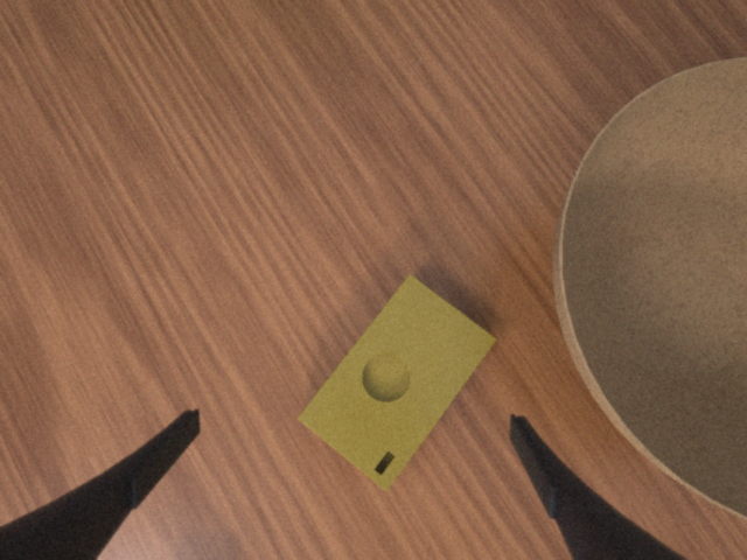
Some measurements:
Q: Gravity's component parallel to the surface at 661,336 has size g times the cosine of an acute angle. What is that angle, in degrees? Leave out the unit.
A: 90
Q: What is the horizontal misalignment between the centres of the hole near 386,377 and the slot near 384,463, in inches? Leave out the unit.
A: 2.1
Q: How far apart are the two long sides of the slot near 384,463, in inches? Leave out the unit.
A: 0.2
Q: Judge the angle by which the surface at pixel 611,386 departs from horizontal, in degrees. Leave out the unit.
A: 51
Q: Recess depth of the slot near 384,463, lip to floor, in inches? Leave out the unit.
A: 0.5
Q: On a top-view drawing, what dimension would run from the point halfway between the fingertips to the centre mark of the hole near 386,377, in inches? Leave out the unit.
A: 0.8
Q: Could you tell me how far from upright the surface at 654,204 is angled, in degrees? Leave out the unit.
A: 44
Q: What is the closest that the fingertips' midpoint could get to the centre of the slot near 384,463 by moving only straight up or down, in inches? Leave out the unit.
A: 1.6
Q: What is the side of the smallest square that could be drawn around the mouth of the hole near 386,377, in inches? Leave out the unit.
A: 1.3
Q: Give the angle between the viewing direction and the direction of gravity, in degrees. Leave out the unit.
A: 12
